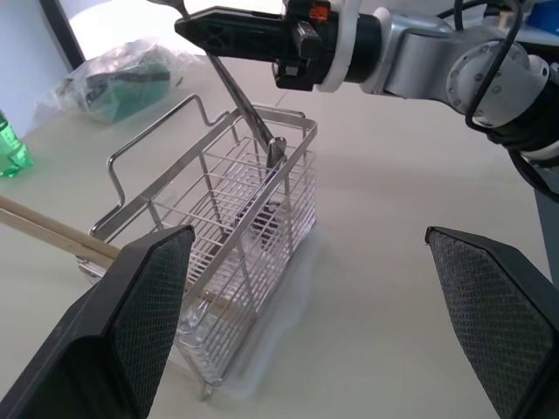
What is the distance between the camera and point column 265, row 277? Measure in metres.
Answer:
0.33 metres
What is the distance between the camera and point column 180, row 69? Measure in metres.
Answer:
0.67 metres
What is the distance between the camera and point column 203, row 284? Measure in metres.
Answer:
0.21 metres
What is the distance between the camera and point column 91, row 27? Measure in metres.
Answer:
0.88 metres
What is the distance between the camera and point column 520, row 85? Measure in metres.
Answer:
0.24 metres
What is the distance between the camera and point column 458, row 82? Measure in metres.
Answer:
0.24 metres
